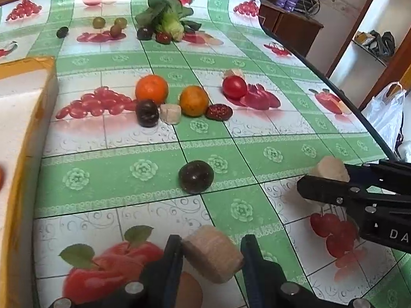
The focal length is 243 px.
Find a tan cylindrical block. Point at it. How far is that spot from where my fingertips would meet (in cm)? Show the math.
Where the fingertips would meet: pixel (209, 242), depth ~ 13.1 cm
Tan cylindrical block: pixel (215, 258), depth ~ 10.2 cm
Forward = object depth - fingertip depth = 10.2 - 13.1 = -2.9 cm
Right of the fingertips ~ 0.2 cm
Down from the fingertips ~ 0.0 cm
Distance = sqrt(forward**2 + right**2 + down**2) = sqrt((-2.9)**2 + 0.2**2 + 0.0**2) = 2.9 cm
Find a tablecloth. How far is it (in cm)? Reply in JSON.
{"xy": [143, 191], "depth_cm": 18.1}
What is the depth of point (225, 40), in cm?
43.1
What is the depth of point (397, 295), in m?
0.178
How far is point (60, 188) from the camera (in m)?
0.161
